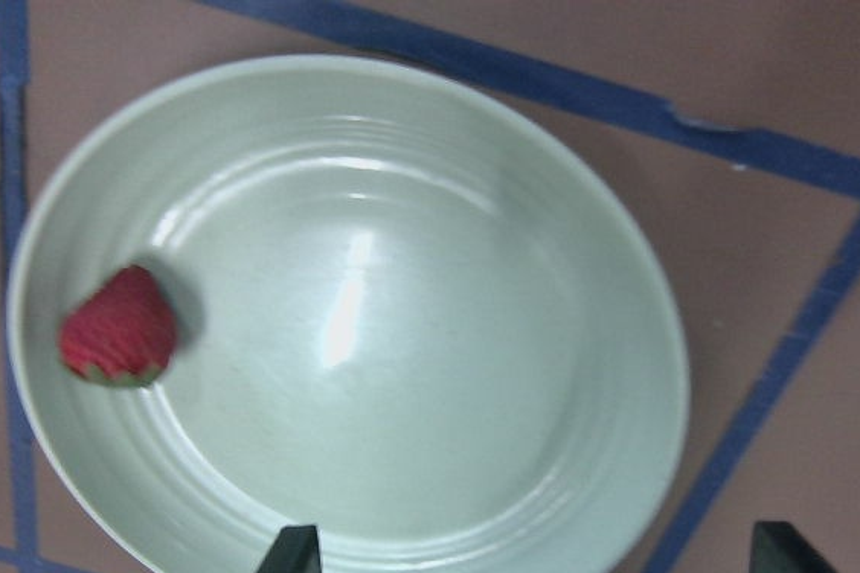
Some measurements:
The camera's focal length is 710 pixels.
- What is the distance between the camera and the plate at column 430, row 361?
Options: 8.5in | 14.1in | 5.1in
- 8.5in
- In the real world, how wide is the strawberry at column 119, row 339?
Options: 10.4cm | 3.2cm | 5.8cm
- 3.2cm
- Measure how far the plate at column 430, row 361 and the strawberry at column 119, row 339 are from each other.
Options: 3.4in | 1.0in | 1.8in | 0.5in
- 3.4in
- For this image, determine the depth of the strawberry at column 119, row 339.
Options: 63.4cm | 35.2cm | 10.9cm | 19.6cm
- 19.6cm
